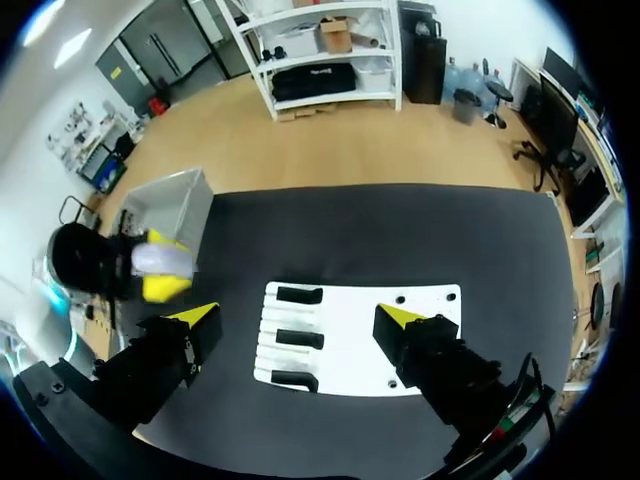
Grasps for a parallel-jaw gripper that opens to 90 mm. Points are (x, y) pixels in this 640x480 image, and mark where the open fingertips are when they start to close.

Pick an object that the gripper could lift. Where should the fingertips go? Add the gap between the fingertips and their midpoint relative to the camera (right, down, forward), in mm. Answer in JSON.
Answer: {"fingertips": [[301, 352], [304, 323]], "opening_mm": 42, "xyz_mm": [-4, 145, 267]}

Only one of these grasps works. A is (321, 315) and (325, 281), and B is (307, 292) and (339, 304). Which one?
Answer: A

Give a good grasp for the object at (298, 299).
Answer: [[301, 312], [303, 283]]

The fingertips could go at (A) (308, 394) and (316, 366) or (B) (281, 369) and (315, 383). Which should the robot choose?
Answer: A

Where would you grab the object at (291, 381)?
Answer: [[295, 390], [299, 363]]

